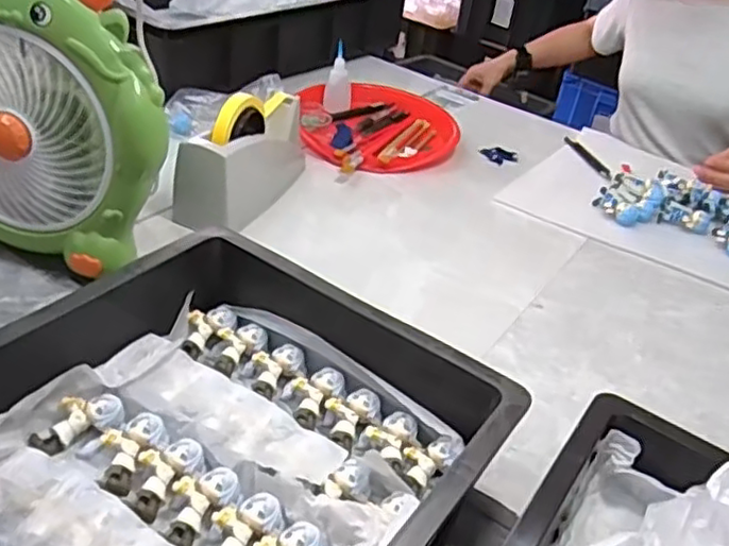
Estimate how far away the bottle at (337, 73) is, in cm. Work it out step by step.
Endpoints: (340, 39), (340, 112)
Real size: about 10.9 cm
Apparent size = 112 - 39 = 73 px
Focal length: about 680 px
Distance = focal length * real size / apparent size = 680 * 10.9 / 73 = 101.5 cm
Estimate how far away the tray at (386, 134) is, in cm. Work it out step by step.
Endpoints: (300, 125), (460, 133)
Real size: about 22.9 cm
Apparent size = sqrt((460 - 300)^2 + (133 - 125)^2) = 160 px
Distance = focal length * real size / apparent size = 680 * 22.9 / 160 = 97.3 cm
